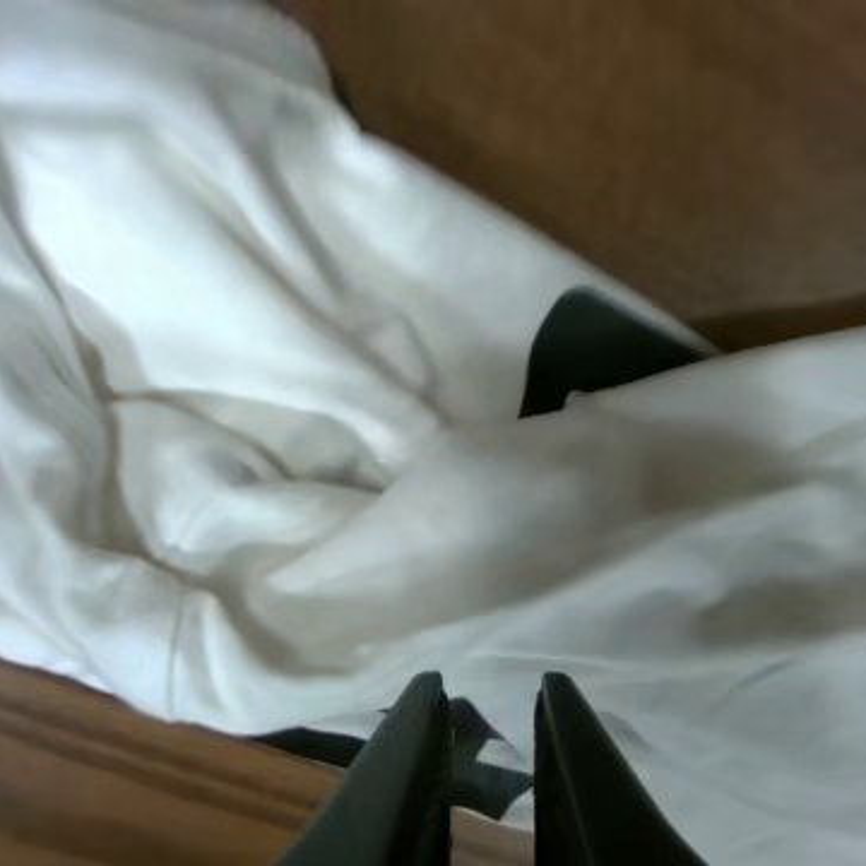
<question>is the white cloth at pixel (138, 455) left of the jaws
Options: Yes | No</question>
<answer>Yes</answer>
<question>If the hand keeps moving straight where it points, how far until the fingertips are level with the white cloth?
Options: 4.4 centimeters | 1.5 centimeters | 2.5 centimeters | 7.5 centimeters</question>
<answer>7.5 centimeters</answer>
